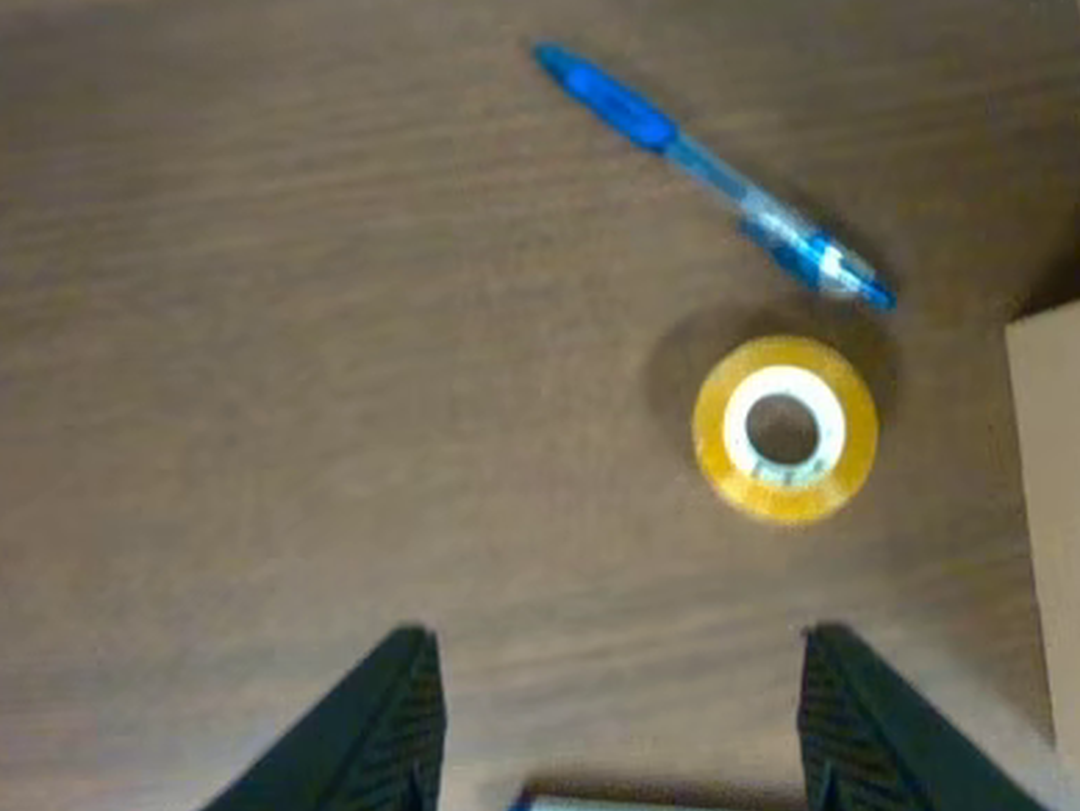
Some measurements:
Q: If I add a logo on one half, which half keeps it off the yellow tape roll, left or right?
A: Left
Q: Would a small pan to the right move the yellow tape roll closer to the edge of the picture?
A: No
